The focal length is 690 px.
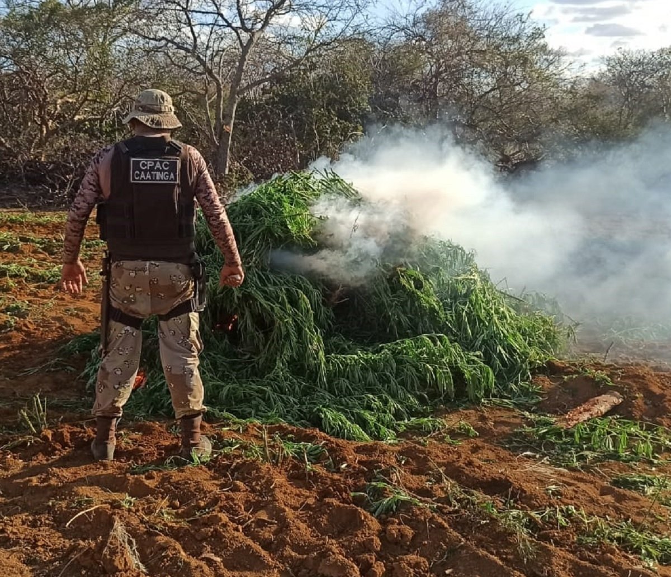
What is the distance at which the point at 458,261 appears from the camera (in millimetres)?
6117

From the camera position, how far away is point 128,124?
354 centimetres

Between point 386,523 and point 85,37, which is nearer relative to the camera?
point 386,523

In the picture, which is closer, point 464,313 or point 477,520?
point 477,520

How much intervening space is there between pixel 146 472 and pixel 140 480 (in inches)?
6.1

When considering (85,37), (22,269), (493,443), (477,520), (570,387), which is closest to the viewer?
(477,520)

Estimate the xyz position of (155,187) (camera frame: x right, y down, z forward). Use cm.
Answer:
(-90, -50, 347)

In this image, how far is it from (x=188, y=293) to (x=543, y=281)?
18.5 feet

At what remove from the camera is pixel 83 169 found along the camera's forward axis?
12.6m

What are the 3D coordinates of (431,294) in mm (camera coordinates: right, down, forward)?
(780, 50, 5598)

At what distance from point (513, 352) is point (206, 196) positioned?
2.98 metres

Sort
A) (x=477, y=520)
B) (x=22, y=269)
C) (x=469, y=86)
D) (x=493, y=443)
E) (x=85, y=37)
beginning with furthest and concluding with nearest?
1. (x=469, y=86)
2. (x=85, y=37)
3. (x=22, y=269)
4. (x=493, y=443)
5. (x=477, y=520)

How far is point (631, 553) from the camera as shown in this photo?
119 inches

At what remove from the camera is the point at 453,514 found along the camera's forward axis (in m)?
3.17

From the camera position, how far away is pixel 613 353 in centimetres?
630

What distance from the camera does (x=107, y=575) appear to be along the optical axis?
2727 millimetres

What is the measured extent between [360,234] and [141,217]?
2.27m

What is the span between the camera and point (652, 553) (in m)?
3.03

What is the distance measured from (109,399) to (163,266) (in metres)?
0.76

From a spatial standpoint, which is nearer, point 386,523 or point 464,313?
point 386,523

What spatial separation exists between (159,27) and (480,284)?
345 inches

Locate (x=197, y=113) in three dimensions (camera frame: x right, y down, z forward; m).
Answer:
(-2.75, -3.48, 13.77)

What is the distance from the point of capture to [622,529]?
3188 millimetres
